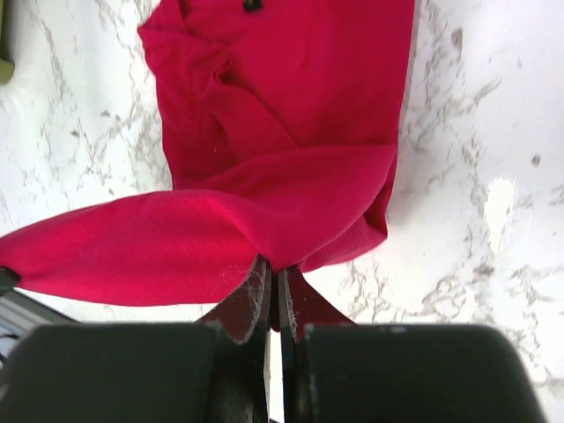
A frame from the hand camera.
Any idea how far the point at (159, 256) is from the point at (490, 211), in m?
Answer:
0.222 m
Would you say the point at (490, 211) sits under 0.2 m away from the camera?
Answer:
Nope
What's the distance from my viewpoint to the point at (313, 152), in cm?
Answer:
26.6 cm
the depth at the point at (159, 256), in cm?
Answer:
18.3 cm
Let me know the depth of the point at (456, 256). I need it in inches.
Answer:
10.2 in
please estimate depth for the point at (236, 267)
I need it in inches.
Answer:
6.7 in
